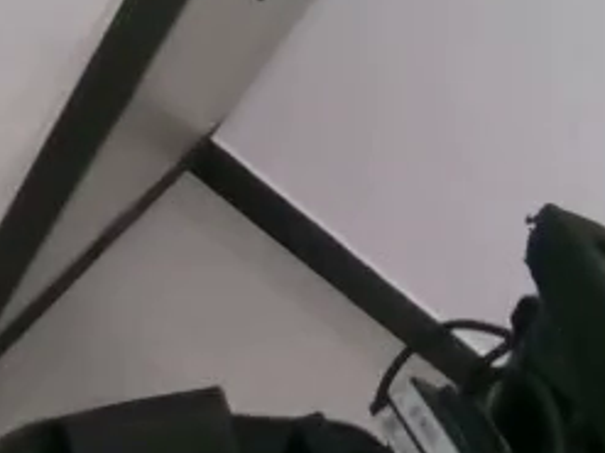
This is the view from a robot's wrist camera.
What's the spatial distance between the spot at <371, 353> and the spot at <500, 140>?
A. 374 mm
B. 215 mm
A
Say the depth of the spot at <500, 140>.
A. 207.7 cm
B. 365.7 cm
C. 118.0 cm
C
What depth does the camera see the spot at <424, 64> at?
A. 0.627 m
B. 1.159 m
B
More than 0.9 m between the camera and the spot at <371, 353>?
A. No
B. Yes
B
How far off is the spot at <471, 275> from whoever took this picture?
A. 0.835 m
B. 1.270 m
B
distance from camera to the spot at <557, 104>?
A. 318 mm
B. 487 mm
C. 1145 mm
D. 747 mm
C
